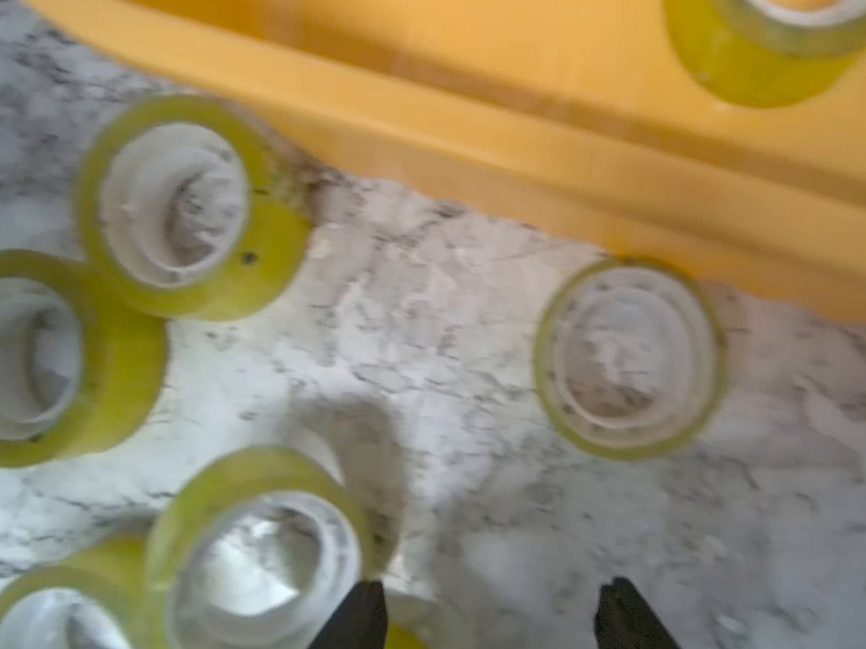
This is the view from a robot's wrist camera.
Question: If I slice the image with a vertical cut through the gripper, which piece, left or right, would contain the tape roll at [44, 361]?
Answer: left

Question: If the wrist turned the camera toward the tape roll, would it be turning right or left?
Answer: left

